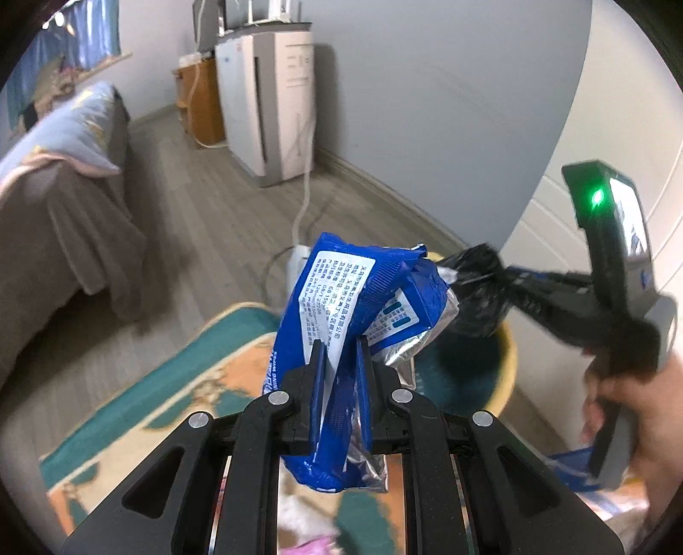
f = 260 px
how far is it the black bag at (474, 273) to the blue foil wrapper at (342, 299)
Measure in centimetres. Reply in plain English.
The black bag at (474, 273) and the blue foil wrapper at (342, 299) are 17.4 cm apart.

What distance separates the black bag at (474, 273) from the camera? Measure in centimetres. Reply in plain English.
The black bag at (474, 273) appears at a camera distance of 23.3 cm.

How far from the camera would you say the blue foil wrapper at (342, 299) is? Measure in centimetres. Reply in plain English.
The blue foil wrapper at (342, 299) appears at a camera distance of 11.7 cm.

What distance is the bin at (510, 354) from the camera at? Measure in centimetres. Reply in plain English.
The bin at (510, 354) lies at roughly 26.1 cm from the camera.

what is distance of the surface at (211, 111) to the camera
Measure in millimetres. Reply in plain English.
The estimated depth of the surface at (211, 111) from the camera is 1022 mm.

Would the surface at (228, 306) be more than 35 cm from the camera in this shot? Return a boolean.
true

